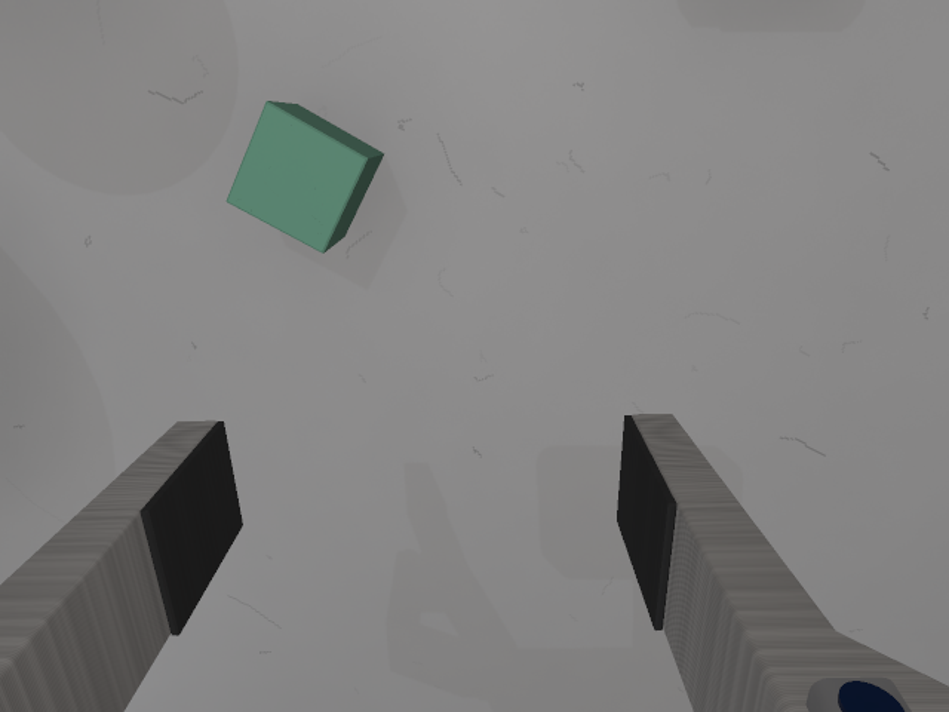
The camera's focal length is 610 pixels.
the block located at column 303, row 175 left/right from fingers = left by 37 millimetres
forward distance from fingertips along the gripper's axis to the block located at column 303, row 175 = 74 millimetres
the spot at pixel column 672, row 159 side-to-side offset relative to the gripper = right by 67 millimetres
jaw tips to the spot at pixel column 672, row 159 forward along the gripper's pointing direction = 101 millimetres
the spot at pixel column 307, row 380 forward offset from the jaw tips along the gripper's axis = 102 millimetres
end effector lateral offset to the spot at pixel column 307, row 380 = left by 50 millimetres
